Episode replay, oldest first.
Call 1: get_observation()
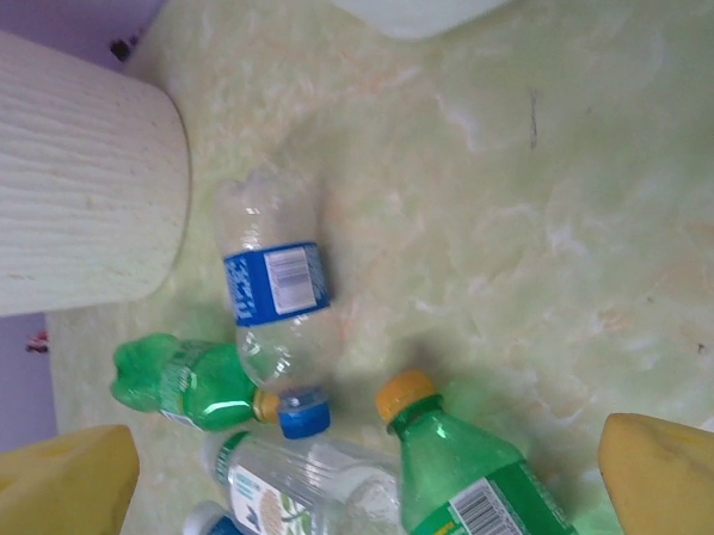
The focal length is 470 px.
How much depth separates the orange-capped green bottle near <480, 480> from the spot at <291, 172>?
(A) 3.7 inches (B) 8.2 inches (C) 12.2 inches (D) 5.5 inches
D

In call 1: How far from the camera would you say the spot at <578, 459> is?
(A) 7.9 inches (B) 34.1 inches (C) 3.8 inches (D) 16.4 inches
A

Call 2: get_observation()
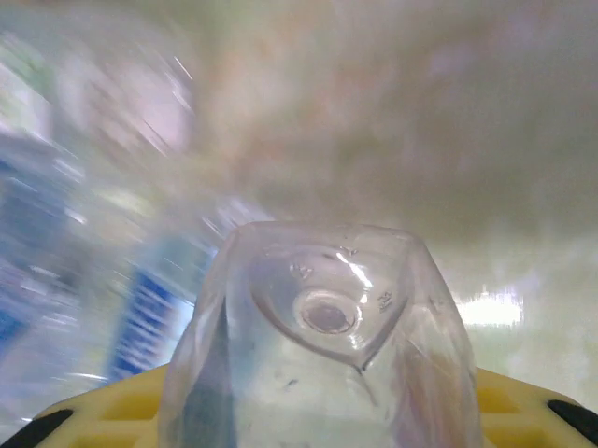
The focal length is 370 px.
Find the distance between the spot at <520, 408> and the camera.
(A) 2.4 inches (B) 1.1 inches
A

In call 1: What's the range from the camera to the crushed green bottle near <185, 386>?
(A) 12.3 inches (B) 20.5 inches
A

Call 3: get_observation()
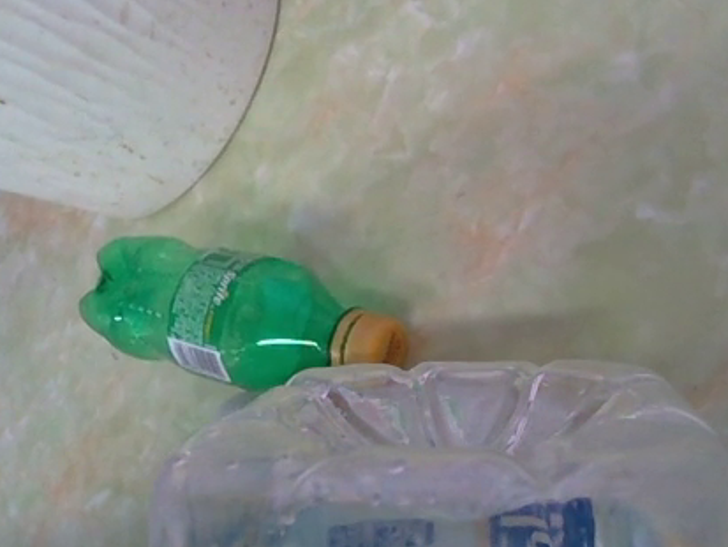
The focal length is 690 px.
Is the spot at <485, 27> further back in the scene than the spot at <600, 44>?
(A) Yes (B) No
A

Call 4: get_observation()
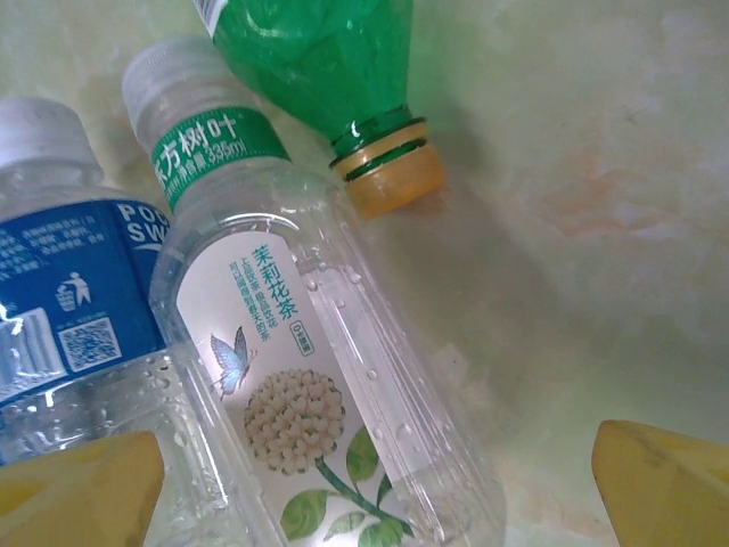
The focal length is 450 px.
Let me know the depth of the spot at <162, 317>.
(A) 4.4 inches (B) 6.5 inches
A

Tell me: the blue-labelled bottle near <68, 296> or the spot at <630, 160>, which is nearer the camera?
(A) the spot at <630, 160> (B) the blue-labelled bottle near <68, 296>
B

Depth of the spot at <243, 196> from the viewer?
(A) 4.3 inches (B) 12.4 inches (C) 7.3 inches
A

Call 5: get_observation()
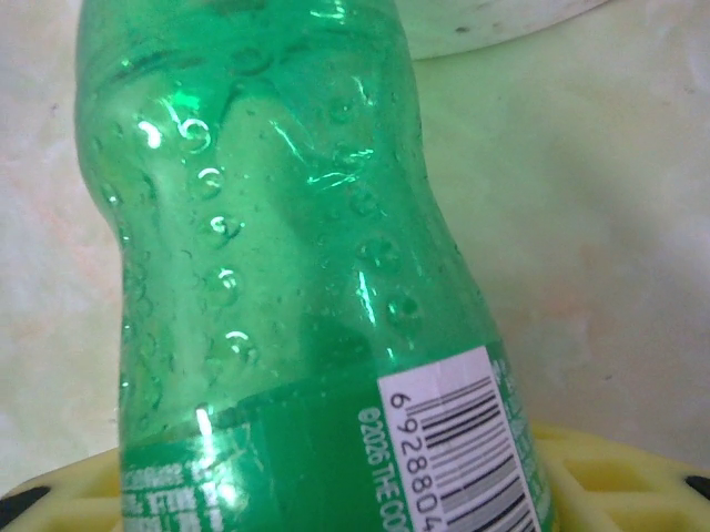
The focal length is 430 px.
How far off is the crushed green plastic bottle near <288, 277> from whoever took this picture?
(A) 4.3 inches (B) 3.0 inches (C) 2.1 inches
C

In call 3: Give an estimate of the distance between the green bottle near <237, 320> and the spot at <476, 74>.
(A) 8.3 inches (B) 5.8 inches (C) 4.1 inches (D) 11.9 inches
B

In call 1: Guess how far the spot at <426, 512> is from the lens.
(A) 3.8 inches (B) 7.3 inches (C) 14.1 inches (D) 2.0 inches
B

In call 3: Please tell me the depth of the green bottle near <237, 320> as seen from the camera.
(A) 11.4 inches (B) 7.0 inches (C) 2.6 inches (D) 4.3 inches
A

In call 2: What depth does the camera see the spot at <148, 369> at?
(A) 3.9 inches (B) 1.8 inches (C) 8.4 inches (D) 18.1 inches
C

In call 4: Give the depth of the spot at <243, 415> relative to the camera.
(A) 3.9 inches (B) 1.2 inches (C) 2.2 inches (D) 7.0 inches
A

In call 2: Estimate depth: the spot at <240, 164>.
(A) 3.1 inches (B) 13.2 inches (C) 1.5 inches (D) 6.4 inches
D

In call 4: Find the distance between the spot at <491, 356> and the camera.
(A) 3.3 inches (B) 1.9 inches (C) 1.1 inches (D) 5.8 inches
D

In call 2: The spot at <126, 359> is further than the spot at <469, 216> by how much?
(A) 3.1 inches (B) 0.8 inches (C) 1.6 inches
A

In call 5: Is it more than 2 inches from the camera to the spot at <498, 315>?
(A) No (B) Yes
B

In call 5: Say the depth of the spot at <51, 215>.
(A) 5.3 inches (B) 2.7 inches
A

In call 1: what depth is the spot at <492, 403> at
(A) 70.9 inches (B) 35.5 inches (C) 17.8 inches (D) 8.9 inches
D

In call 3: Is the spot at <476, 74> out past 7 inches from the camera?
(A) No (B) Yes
B

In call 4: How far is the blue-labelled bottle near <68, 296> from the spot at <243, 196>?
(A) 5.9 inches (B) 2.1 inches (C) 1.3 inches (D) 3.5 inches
B

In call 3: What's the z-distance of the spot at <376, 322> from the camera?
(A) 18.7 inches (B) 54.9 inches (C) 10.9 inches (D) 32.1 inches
C

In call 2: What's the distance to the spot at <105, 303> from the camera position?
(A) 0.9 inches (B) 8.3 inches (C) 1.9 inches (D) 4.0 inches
B

